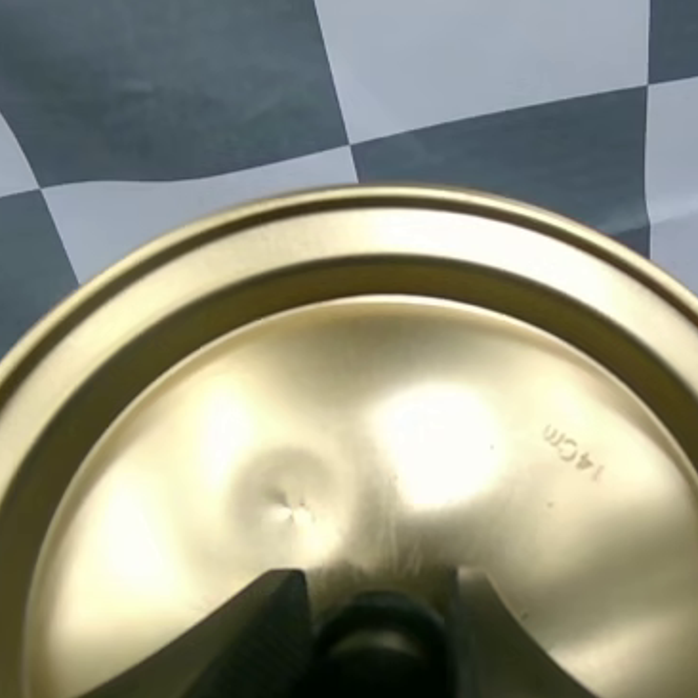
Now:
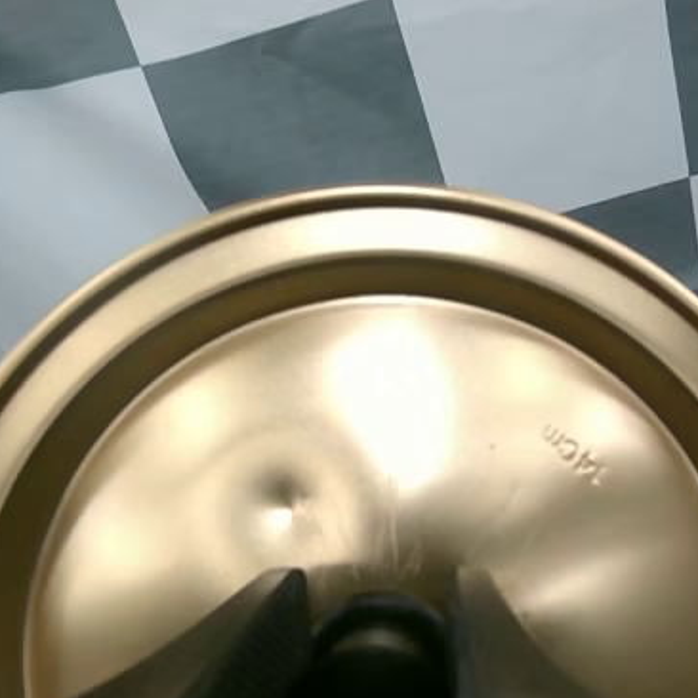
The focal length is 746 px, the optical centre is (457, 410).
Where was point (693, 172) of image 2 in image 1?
[653, 80]
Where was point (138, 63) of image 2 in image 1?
out of view
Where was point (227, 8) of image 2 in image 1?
out of view
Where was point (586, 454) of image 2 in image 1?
moved
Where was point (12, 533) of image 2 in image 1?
moved
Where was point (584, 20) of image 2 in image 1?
out of view
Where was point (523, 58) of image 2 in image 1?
out of view
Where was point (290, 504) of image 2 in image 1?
moved
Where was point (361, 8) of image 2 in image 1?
out of view
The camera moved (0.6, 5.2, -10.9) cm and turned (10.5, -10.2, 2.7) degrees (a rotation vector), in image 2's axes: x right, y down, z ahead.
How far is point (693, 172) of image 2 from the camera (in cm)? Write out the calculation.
In image 1: (653, 80)
Lens distortion: small
With the camera's turn undone = (653, 80) rotated by (-10.5, 10.2, -2.7) degrees = (773, 207)
Parallax in x = 773 - 693 = 80 px
Pixels from centre = 773 - 457 = 316 px
Depth = (focal length * move right - pixels from centre * move ahead) / parallax = (746 * 0.6 - 316 * (-10.9)) / 80 = (447.6 - (-3444.4)) / 80 = 3892 / 80 = 48.6 cm
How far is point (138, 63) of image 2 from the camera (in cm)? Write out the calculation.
In image 1: out of view, so can't triangulate
Depth: about 44.9 cm
